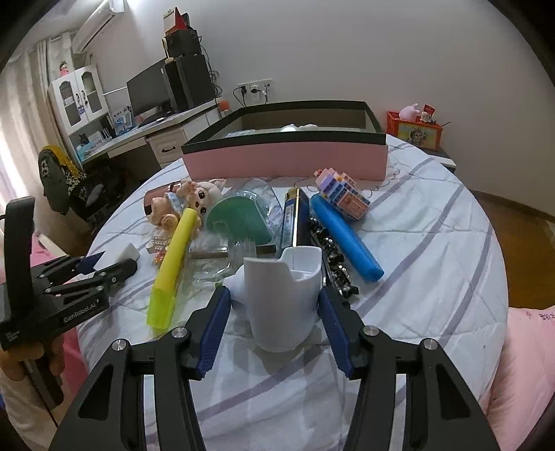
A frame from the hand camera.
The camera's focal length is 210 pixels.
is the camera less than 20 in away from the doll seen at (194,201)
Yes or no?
Yes
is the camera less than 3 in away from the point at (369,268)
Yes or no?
No
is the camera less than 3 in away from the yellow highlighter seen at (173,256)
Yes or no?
No
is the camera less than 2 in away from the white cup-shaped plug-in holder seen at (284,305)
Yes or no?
No
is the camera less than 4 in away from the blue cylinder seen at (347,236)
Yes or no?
No
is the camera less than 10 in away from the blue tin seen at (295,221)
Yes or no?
Yes
